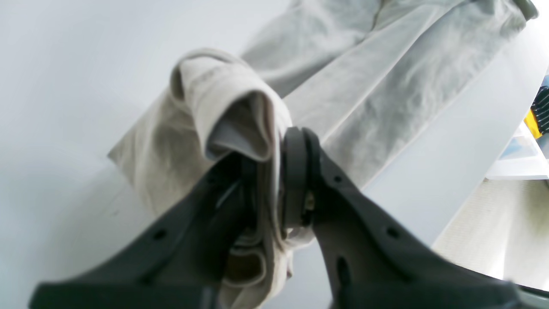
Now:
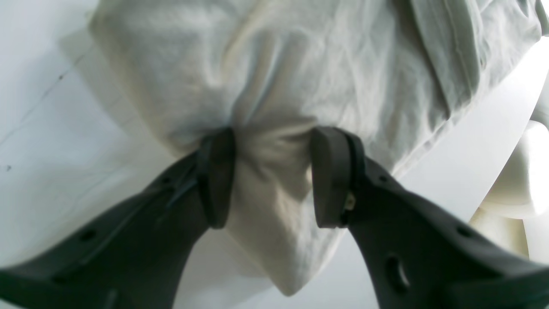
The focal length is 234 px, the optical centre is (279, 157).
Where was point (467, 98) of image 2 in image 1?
[405, 121]
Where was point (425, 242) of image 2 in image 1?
on the gripper
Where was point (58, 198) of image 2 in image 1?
[146, 218]
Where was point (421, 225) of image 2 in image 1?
on the gripper
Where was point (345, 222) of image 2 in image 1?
on the gripper
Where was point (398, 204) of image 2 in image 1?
on the gripper
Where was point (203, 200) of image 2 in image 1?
on the gripper
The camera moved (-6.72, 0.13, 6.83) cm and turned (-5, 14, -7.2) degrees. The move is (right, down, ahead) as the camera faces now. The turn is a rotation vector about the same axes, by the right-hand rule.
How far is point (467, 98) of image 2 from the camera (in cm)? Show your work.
Match in image 1: (405, 121)
Lens distortion: small
Corrected for the turn = (405, 121) rotated by (5, -14, 7.2) degrees = (344, 116)
Shift in x = 344 - 467 = -123 px
Pixels from centre = 344 - 279 = 65 px
Depth = (focal length * move right - pixels from centre * move ahead) / shift = (234 * (-6.72) - 65 * 6.83) / (-123) = (-1572.48 - 443.95) / (-123) = -2016.43 / (-123) = 16.4 cm
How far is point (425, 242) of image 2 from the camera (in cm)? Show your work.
Match in image 1: it moves with the camera, so can't triangulate
Depth ~ 6.0 cm
